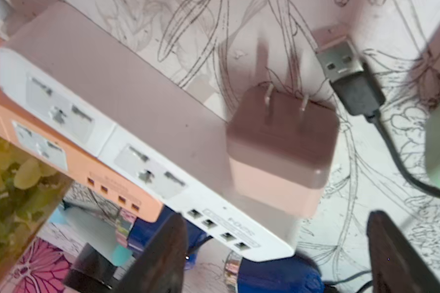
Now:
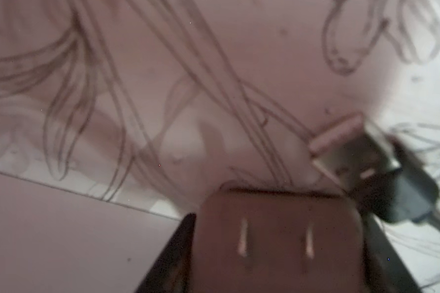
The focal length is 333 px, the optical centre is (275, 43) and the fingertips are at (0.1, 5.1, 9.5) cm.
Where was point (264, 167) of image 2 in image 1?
[288, 73]
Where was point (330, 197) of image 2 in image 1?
[325, 107]
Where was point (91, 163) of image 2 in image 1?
[186, 50]
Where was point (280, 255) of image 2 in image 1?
[287, 121]
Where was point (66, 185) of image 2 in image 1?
[161, 67]
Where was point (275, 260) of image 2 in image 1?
[283, 123]
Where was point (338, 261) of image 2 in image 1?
[318, 133]
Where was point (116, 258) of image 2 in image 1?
[180, 121]
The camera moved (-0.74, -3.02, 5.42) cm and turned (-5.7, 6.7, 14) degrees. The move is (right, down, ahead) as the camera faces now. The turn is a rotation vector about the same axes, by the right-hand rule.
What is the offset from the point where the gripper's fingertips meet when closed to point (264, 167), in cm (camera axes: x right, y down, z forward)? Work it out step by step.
In image 1: (288, 73)
Lens distortion: small
With the camera's turn undone = (288, 73) rotated by (5.7, -6.7, -14) degrees = (252, 41)
Disparity in y = 41 - 167 = -126 px
Pixels from centre = 41 - 43 = -2 px
Depth = (focal length * move down - pixels from centre * move ahead) / disparity = (333 * (-3.02) - (-2) * 5.42) / (-126) = (-1005.66 - (-10.84)) / (-126) = -994.82 / (-126) = 7.9 cm
Right of the camera ≈ -0.3 cm
Down from the camera ≈ 2.8 cm
Offset = (right, down, depth) - fingertips = (-0.3, 2.8, 7.9) - (0.1, 5.1, 9.5) = (-0.4, -2.3, -1.6) cm
Is that point where the fingertips would close? no
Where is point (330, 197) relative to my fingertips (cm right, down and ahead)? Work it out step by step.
In image 1: (325, 107)
Lens distortion: small
With the camera's turn undone = (325, 107) rotated by (5.7, -6.7, -14) degrees = (295, 64)
Disparity in y = 64 - 197 = -133 px
Pixels from centre = 64 - 43 = 21 px
Depth = (focal length * move down - pixels from centre * move ahead) / disparity = (333 * (-3.02) - 21 * 5.42) / (-133) = (-1005.66 - 113.82) / (-133) = -1119.48 / (-133) = 8.4 cm
Right of the camera ≈ 1.4 cm
Down from the camera ≈ 3.6 cm
Offset = (right, down, depth) - fingertips = (1.4, 3.6, 8.4) - (0.1, 5.1, 9.5) = (1.3, -1.5, -1.1) cm
Is that point where the fingertips would close? maybe
